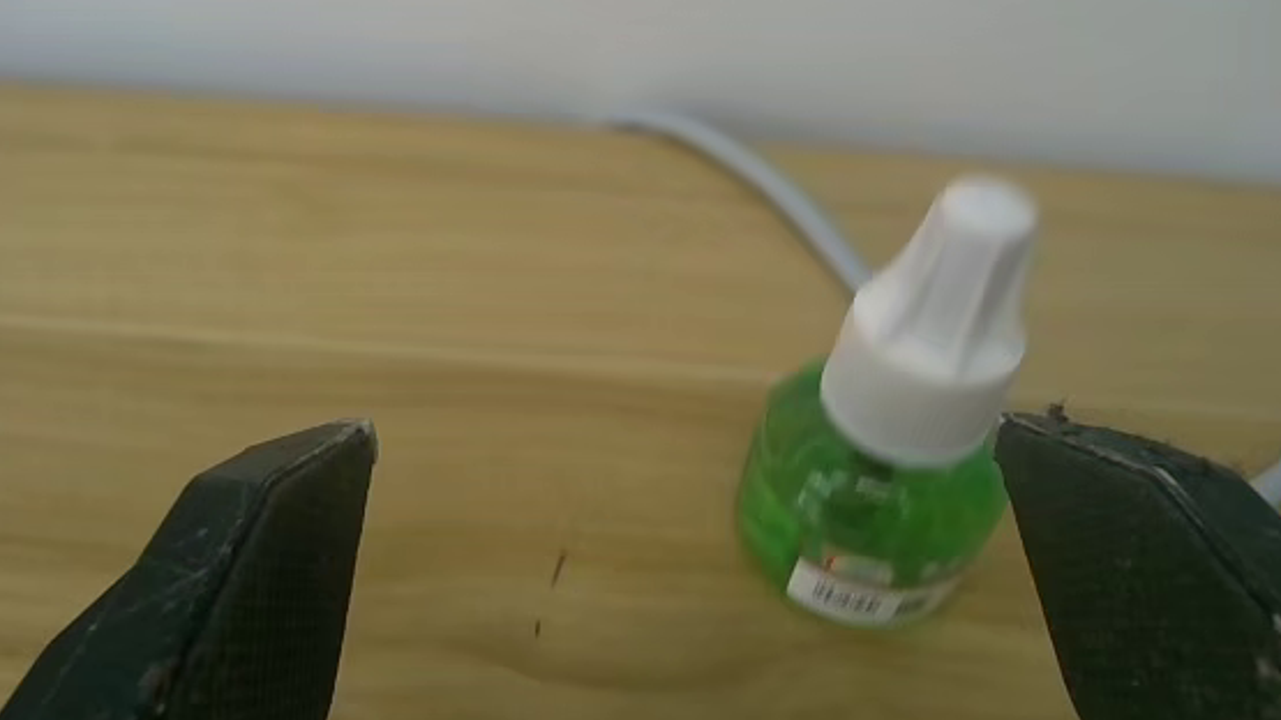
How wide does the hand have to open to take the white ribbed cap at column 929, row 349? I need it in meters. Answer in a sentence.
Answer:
In reality, the white ribbed cap at column 929, row 349 is 0.024 meters wide.
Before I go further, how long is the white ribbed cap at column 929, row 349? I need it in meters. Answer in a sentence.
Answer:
In real life, the white ribbed cap at column 929, row 349 is about 0.043 meters long.
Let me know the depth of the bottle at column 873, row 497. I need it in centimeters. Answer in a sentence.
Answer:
Looking through the camera, the bottle at column 873, row 497 is about 14.2 centimeters away.
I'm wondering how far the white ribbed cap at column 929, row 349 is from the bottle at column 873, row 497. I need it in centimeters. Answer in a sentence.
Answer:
The direct distance between the bottle at column 873, row 497 and the white ribbed cap at column 929, row 349 works out to 2.7 centimeters.
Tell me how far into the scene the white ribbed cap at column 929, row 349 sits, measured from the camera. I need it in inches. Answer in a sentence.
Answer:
The camera sees the white ribbed cap at column 929, row 349 at a depth of 5.0 inches.
